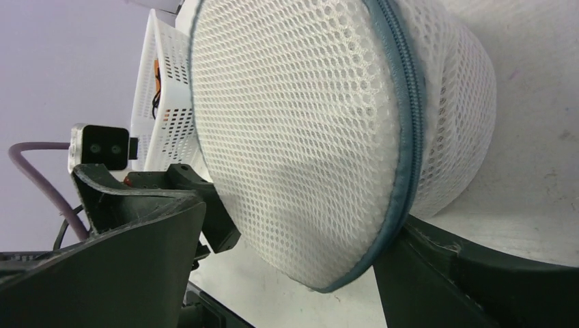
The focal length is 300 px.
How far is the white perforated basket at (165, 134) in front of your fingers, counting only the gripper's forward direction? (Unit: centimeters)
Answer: 29.4cm
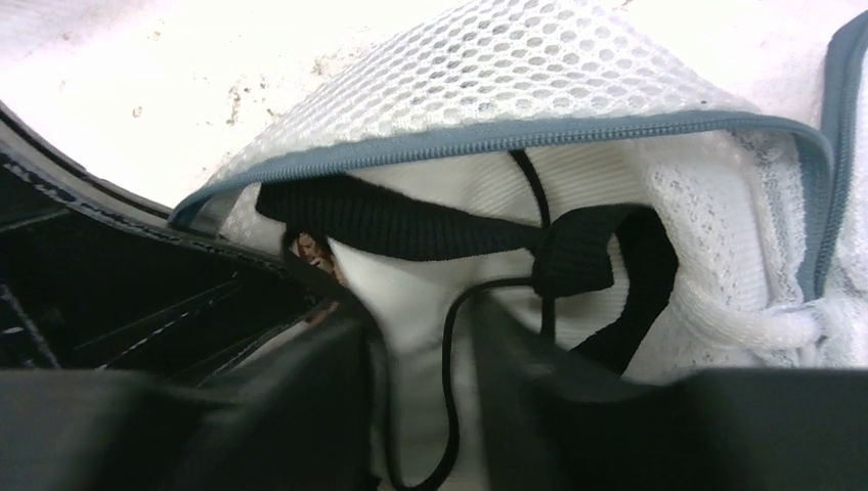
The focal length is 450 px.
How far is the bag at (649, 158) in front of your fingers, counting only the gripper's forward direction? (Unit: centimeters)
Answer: 1.9cm
